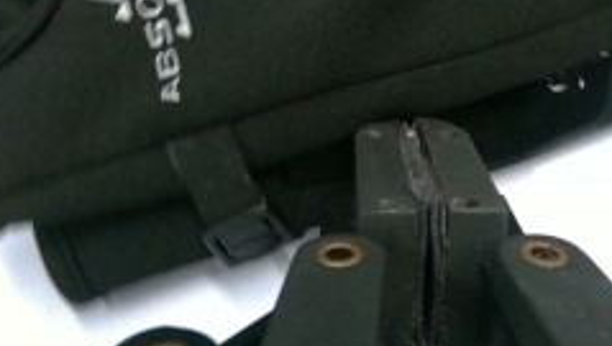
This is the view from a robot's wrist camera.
Q: how much behind the point at (x=259, y=160) is the point at (x=252, y=34)
[mm] Just the number.
A: 21
Q: Camera-to-gloves at (x=357, y=6) range (mm)? Just the number.
A: 103
Q: Between the point at (x=241, y=80) and the gloves at (x=357, y=6), how far is it (mm)? Just the number.
A: 31
